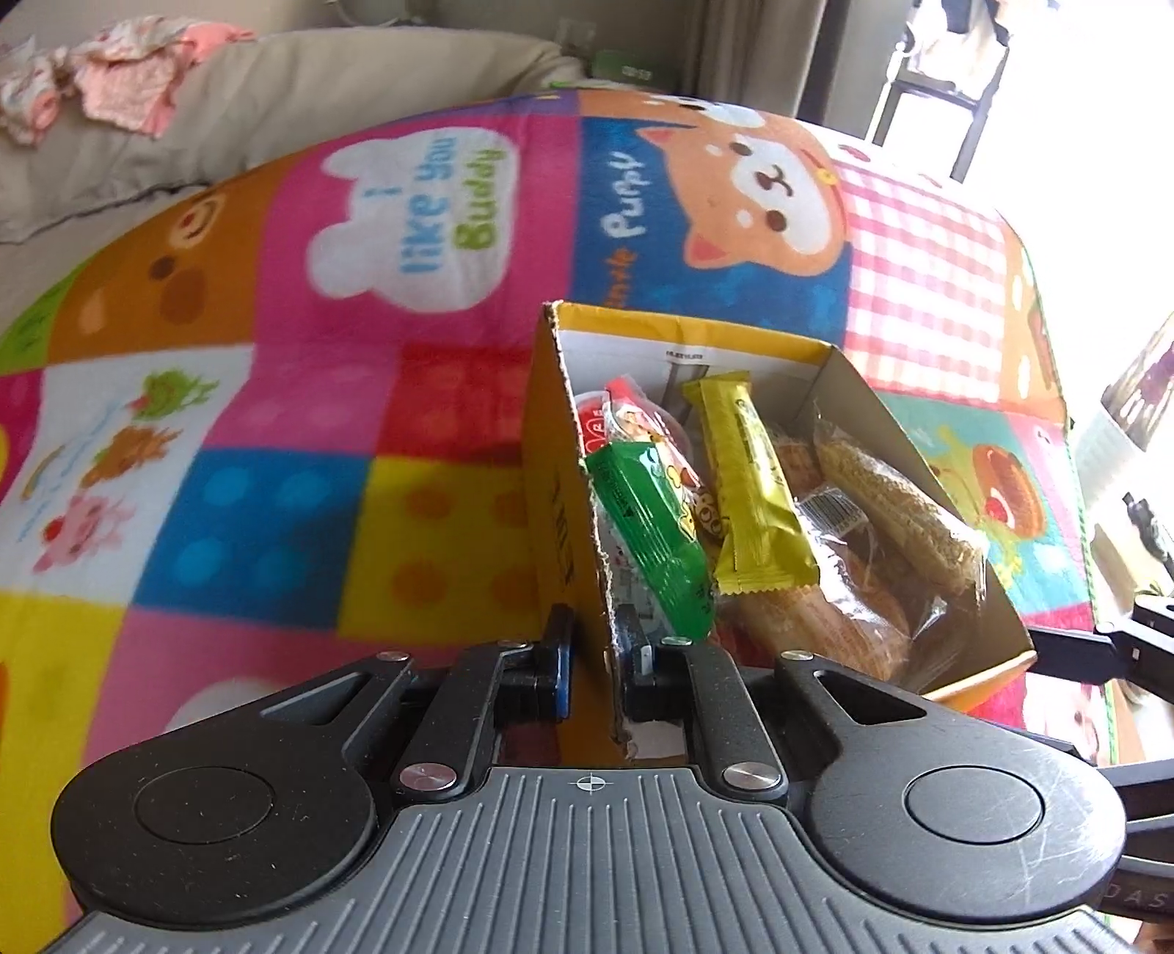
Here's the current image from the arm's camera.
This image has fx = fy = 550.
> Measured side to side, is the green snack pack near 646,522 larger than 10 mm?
Yes.
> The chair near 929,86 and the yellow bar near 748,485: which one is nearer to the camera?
The yellow bar.
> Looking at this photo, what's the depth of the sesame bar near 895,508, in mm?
196 mm.
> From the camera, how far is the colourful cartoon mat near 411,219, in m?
0.295 m.
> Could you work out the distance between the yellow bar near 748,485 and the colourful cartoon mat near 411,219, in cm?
25.7 cm.
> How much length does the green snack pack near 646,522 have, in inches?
2.4 in.
